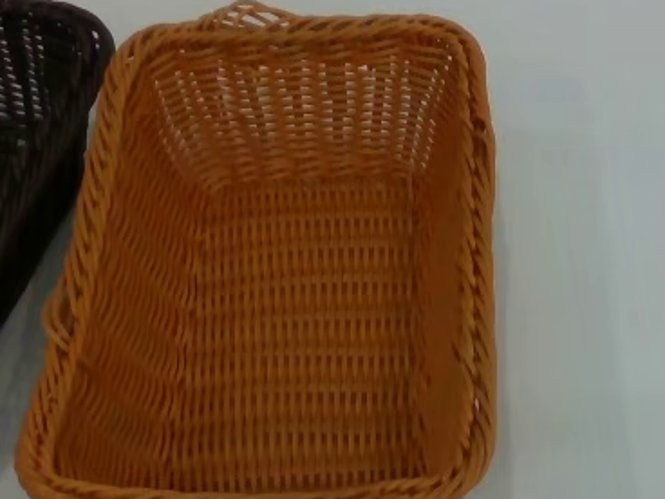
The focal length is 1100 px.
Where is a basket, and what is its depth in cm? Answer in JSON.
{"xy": [271, 308], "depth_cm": 58.9}
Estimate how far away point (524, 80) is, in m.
0.682
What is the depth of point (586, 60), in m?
0.688
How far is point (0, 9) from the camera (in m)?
0.613
